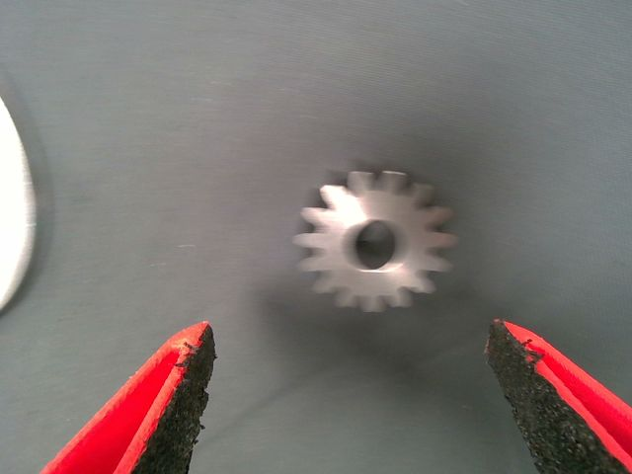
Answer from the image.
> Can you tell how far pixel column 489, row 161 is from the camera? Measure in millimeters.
around 120 mm
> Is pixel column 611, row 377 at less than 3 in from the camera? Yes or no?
no
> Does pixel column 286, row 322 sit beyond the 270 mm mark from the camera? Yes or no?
no
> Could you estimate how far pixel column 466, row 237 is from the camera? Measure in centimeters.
around 12.9 cm
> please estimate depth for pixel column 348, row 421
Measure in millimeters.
around 157 mm
